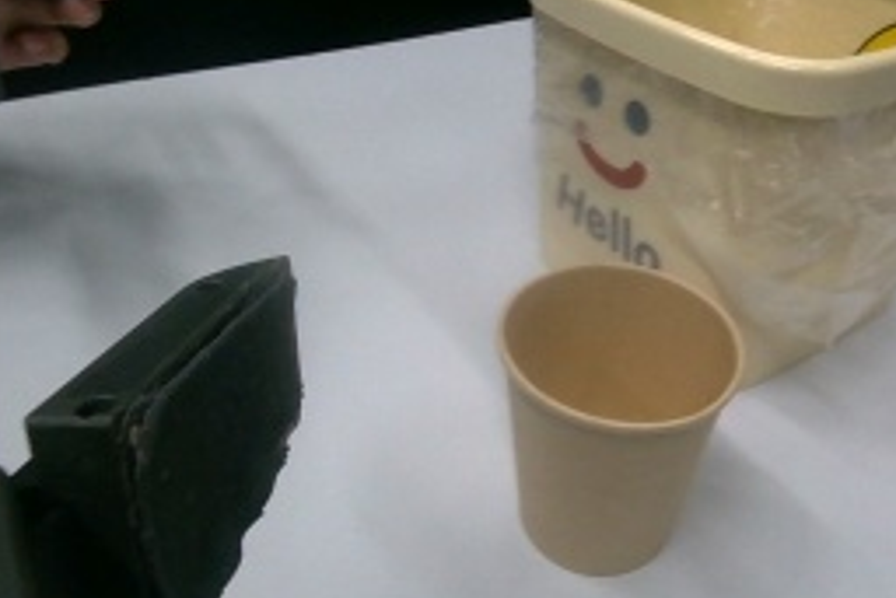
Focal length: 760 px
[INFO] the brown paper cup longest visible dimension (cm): 9.9
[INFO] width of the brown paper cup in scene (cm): 5.7
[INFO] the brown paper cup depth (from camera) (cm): 26.8
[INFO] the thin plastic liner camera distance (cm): 25.8
